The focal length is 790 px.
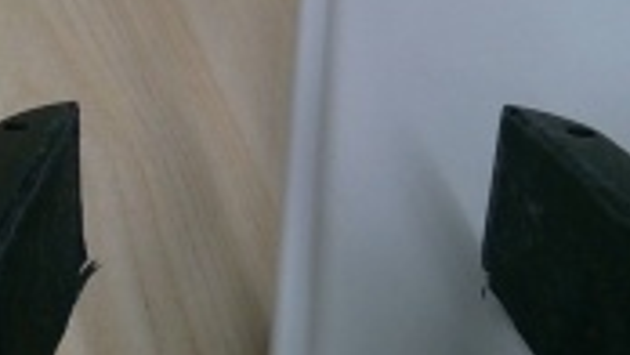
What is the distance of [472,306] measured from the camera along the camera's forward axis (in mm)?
100

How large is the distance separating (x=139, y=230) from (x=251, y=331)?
28mm

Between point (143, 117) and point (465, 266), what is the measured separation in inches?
3.02

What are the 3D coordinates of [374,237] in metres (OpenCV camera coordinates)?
(0.007, 0.007, 0.101)

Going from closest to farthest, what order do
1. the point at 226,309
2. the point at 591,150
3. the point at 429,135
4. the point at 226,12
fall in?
the point at 591,150 < the point at 429,135 < the point at 226,309 < the point at 226,12

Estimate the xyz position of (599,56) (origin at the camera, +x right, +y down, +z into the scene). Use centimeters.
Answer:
(4.4, -1.9, 13.0)

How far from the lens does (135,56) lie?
15.7cm

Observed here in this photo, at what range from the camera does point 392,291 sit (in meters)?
0.099

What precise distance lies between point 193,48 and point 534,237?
8.9 cm

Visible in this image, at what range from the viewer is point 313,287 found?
0.406 feet

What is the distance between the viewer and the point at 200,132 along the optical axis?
153 millimetres

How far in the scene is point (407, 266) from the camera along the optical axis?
0.328 ft

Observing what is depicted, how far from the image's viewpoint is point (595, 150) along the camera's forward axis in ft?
0.288

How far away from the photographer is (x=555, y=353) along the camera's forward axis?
88 millimetres

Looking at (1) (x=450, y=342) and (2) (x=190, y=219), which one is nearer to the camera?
(1) (x=450, y=342)

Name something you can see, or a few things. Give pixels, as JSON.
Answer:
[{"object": "lid", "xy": [620, 121]}]

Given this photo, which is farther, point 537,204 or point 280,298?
point 280,298

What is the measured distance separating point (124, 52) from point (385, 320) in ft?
0.285
